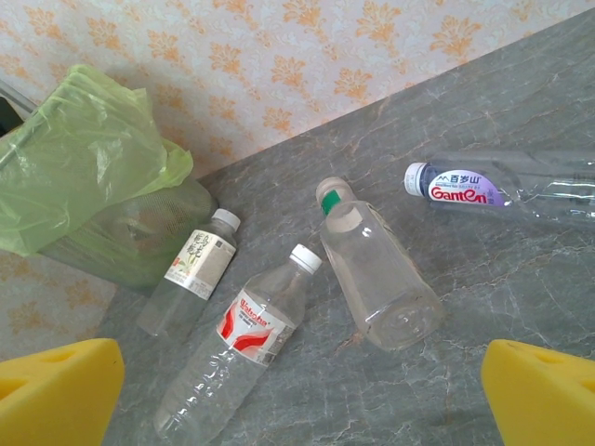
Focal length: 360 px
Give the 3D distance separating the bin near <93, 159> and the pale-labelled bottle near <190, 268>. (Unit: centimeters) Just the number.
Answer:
17.9
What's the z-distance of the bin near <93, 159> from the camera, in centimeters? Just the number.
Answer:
44.0
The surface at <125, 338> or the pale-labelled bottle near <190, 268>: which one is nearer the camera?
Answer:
pale-labelled bottle near <190, 268>
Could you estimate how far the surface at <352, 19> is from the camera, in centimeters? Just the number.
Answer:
44.7
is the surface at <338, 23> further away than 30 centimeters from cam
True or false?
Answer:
true
